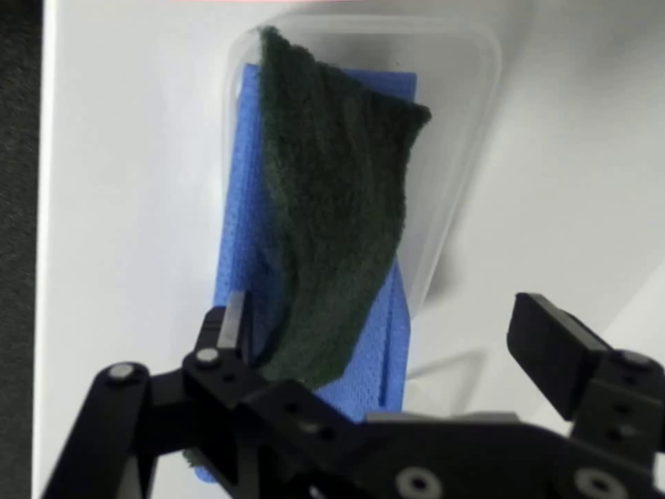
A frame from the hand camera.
Operator: Along the viewing direction, how far away is the rectangular bowl @ <451, 117>? (Unit: cm) Just the number.
Robot: 29.7
Operator: Along the viewing direction, how far away is pixel <566, 274>? (Unit: cm) Just the number.
Robot: 45.6
Operator: Along the viewing direction, how far away is pixel <625, 342>? (Unit: cm) Just the number.
Robot: 54.9
Operator: Along the viewing direction, how far away is pixel <53, 347>? (Unit: cm) Just the number.
Robot: 27.2
Operator: Along the viewing direction, how far away is pixel <158, 314>? (Unit: cm) Just the number.
Robot: 28.9
Operator: Along the viewing direction, how far away is pixel <68, 163>? (Unit: cm) Just the number.
Robot: 22.3
